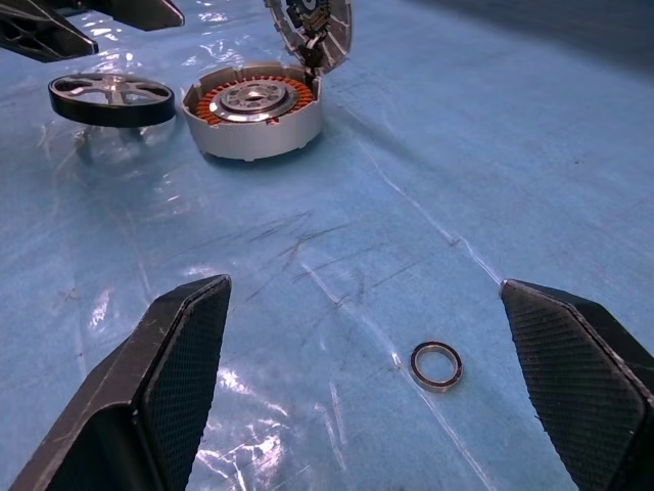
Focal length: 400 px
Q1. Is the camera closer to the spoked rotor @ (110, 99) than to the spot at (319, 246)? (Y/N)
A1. N

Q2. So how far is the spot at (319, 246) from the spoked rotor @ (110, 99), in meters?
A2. 0.205 m or so.

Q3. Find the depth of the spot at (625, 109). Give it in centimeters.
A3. Roughly 28.9 cm.

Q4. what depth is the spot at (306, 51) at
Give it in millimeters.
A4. That's 270 mm.

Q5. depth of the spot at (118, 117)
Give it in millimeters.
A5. Depth: 281 mm.

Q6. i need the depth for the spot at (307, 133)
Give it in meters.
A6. The camera is 0.259 m from the spot at (307, 133).

